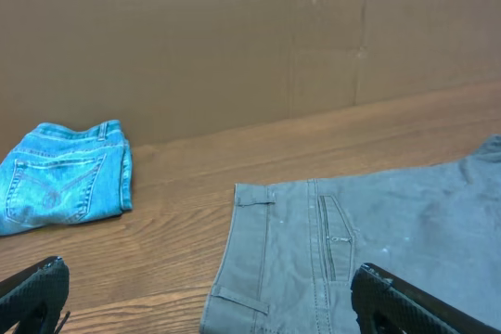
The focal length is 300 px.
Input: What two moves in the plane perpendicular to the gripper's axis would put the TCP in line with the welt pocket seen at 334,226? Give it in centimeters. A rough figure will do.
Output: Right: 14 cm, then down: 14 cm.
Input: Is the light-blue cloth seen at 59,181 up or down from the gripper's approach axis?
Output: Down.
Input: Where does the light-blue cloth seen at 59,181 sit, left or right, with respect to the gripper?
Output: Left.
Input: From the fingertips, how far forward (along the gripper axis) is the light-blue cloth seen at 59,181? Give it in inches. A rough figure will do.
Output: 13 in.
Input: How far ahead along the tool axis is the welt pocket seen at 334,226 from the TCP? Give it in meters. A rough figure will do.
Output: 0.21 m.
